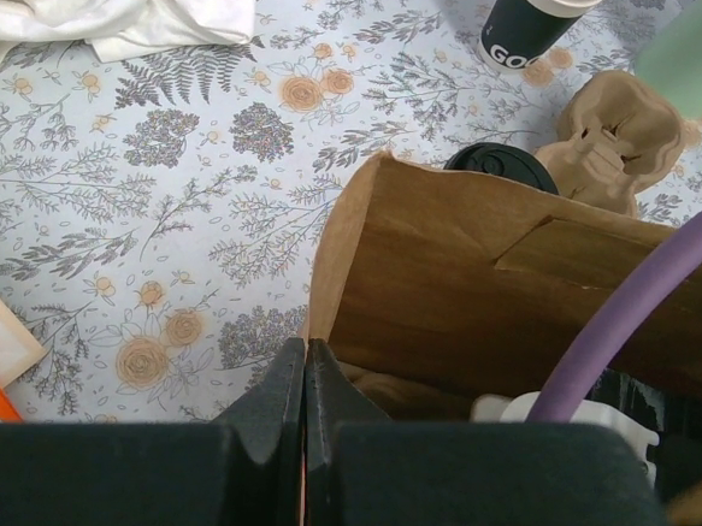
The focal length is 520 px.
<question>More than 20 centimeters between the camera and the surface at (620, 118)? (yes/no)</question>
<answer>yes</answer>
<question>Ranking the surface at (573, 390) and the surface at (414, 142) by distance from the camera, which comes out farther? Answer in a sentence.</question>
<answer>Between the surface at (573, 390) and the surface at (414, 142), the object deeper in the scene is the surface at (414, 142).</answer>
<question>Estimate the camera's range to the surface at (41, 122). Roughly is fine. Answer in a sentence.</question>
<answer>Seen from the camera, the surface at (41, 122) lies at a depth of 43 centimeters.</answer>
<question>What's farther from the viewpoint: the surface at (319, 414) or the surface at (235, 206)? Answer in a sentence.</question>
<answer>Checking the surface at (319, 414) against the surface at (235, 206), the farther from the camera turns out to be the surface at (235, 206).</answer>
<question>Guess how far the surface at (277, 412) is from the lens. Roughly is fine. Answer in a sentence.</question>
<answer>Measured from the camera, the surface at (277, 412) is 9 centimeters away.</answer>
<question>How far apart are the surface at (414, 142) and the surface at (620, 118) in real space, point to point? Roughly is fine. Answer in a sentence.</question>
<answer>Measured in 3D, the distance from the surface at (414, 142) to the surface at (620, 118) is 20 centimeters.</answer>
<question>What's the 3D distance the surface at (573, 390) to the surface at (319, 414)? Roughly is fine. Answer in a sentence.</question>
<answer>The distance of the surface at (573, 390) from the surface at (319, 414) is about 5 centimeters.</answer>
